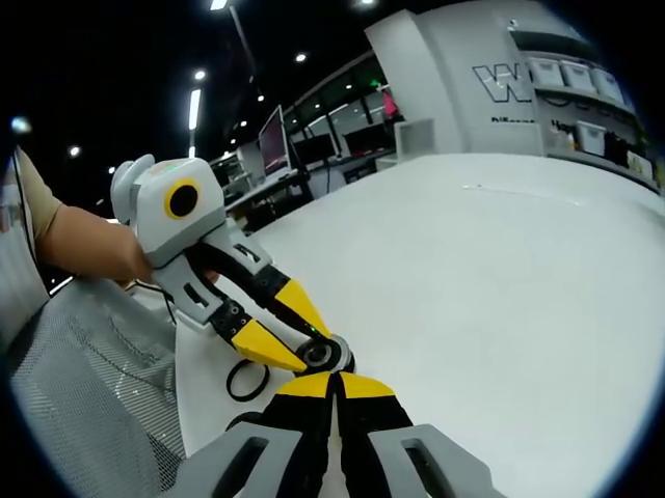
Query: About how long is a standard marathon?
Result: About 42 kilometres
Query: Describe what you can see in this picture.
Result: Two grippers with yellow tips meet over a white table beside a small round part and a black ring, with a person at the left and office desks, monitors and shelves in the background.
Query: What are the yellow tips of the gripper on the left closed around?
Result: A small round metal and black part
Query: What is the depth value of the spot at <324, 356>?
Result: It's 13.4 cm away.
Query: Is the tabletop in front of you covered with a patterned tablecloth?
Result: No, the tabletop is plain white and bare.
